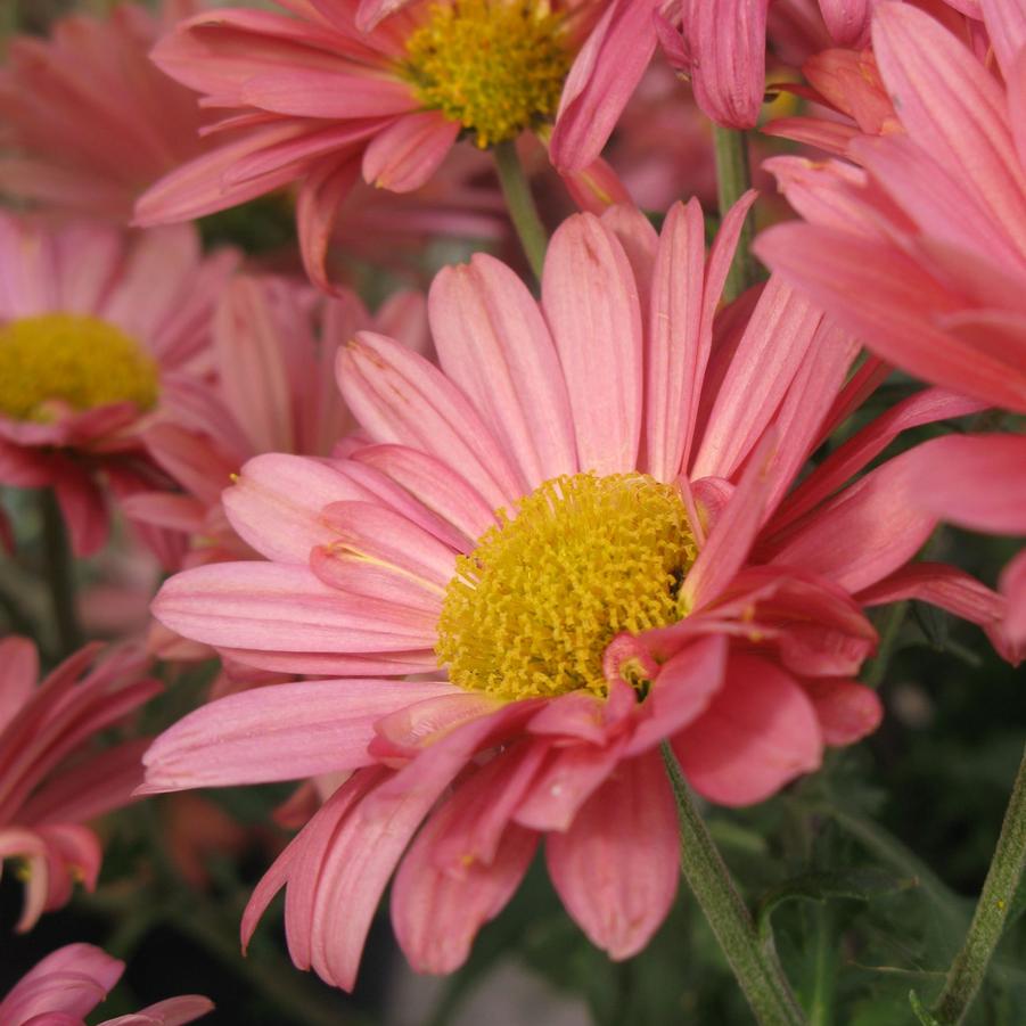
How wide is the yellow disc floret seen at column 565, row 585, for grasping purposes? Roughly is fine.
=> About 2 cm
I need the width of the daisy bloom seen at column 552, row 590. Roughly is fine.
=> About 6 cm
